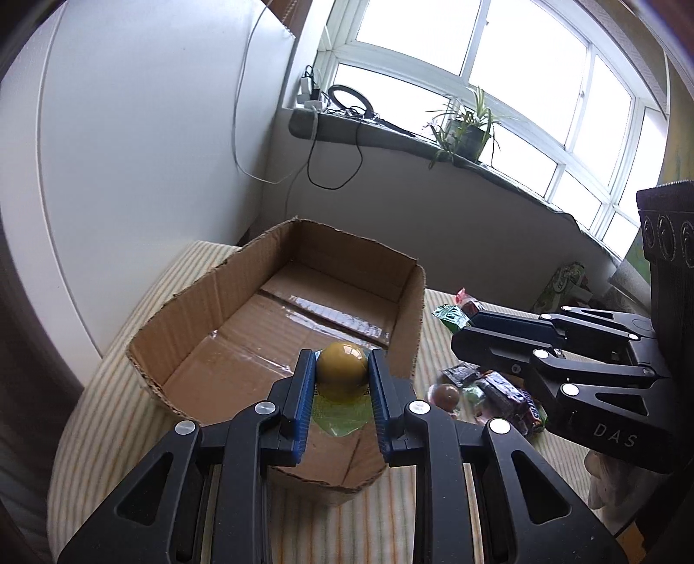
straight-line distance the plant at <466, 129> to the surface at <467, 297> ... 0.535 m
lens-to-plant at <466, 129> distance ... 0.582 m
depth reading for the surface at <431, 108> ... 1.148 m
